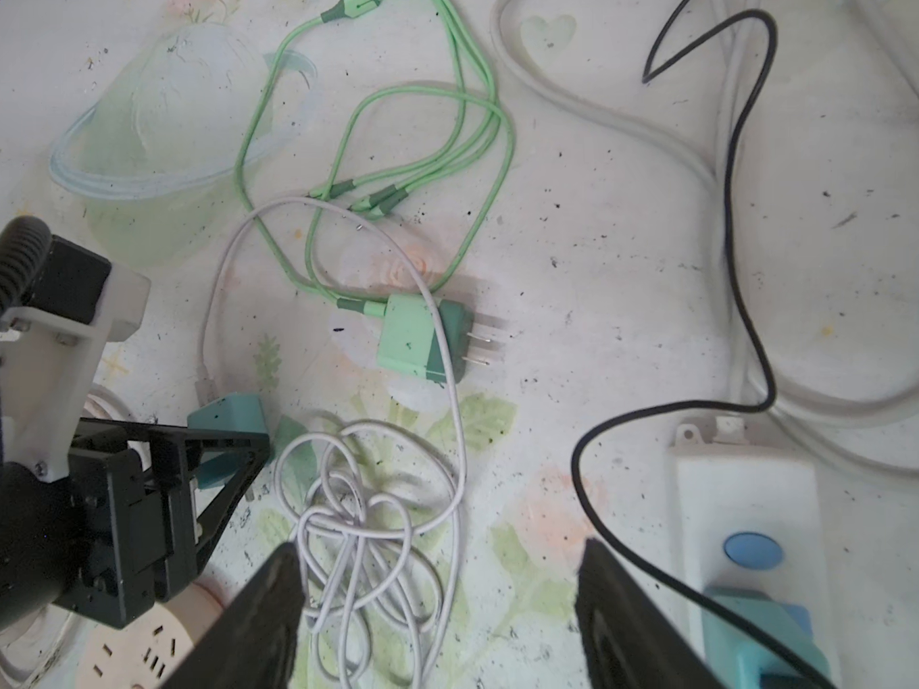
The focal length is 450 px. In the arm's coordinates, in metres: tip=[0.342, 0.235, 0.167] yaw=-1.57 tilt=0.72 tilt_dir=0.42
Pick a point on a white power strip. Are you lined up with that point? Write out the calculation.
White power strip: pixel (742, 488)
Going straight down, the gripper lands at: (534, 462)
Error right in the picture ≈ 0.088 m
Error up in the picture ≈ -0.002 m
Picture right, in the arm's axes = (cos(yaw), sin(yaw)) = (cos(-1.57), sin(-1.57)) = (0.001, -1.000)
Picture up, in the arm's axes = (-sin(yaw), cos(yaw)) = (1.000, 0.001)
Move = error right × picture right + error up × picture up = 0.088 × (0.001, -1.000) + (-0.002) × (1.000, 0.001) = (-0.002, -0.088) m
Goal = tip + move = (0.342, 0.235) + (-0.002, -0.088) = (0.340, 0.147) m
Length of the move = √((-0.002)² + (-0.088)²) = 0.088 m
Lined up (within 0.02 m)? 0.088 ≥ 0.02, so no
